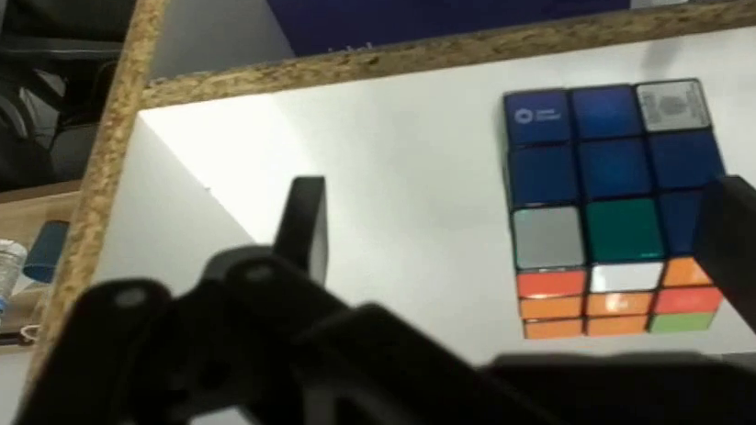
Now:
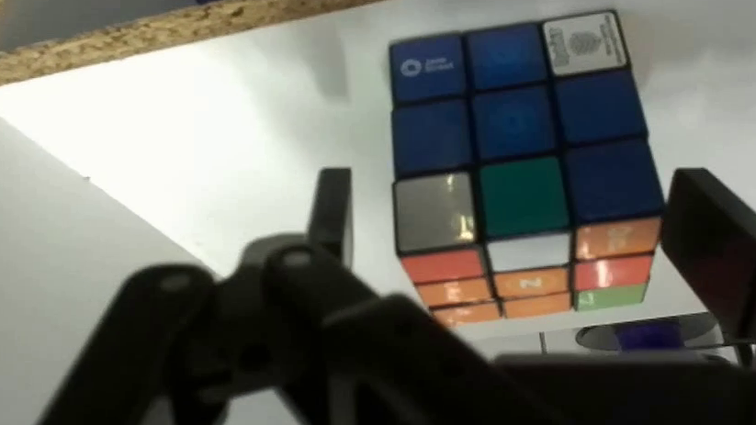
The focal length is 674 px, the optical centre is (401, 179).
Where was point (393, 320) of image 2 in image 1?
on the gripper
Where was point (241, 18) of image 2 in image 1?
[377, 66]
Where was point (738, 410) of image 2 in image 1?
on the gripper
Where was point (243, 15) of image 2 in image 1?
[379, 63]
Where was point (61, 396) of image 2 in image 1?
on the gripper
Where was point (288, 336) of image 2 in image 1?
on the gripper
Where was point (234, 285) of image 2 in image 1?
on the gripper
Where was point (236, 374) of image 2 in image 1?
on the gripper
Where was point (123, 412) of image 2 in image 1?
on the gripper
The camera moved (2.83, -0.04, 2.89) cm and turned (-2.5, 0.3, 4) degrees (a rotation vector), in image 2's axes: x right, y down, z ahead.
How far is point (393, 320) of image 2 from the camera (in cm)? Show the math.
Same point in image 1: it moves with the camera, so can't triangulate
Estimated depth ≈ 9.3 cm
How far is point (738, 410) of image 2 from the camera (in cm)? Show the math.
Same point in image 1: it moves with the camera, so can't triangulate
Estimated depth ≈ 8.2 cm
